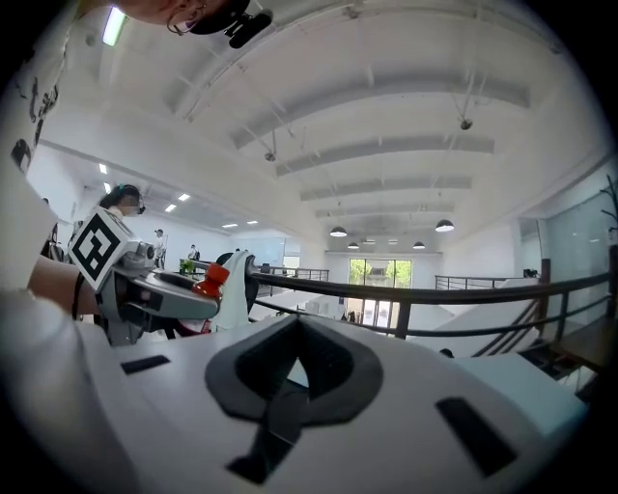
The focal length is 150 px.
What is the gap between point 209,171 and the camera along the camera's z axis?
8.438 ft

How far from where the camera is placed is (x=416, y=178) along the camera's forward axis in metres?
3.579

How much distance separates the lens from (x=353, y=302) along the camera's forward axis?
720.5 centimetres

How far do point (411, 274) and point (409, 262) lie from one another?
0.530m

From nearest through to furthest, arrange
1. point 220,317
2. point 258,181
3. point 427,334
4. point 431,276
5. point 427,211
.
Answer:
1. point 427,334
2. point 220,317
3. point 258,181
4. point 427,211
5. point 431,276

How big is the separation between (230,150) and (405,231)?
718.6cm

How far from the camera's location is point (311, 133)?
272.3 cm

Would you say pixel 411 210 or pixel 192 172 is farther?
pixel 411 210

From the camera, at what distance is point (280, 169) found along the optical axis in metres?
3.965

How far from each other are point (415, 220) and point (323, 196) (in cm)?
412.0

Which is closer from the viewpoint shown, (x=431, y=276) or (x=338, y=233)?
(x=338, y=233)

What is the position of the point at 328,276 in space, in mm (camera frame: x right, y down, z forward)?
(1050, 1419, 6736)

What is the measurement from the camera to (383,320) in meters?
6.404

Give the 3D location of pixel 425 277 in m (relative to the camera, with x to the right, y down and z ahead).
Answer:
(5.349, 1.403, 5.453)

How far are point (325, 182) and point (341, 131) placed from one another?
1.934 metres

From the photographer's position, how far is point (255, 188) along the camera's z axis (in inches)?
143.99

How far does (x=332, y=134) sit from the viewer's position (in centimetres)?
269.8

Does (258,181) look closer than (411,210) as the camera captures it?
Yes

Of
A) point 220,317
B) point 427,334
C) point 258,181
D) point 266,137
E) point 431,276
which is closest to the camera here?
point 427,334

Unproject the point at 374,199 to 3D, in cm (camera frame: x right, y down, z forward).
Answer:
(243.7, -169.5, 485.7)

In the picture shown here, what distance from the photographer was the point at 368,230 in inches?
255.95

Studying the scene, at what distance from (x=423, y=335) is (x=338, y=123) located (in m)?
3.452

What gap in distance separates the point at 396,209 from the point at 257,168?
194.57 inches
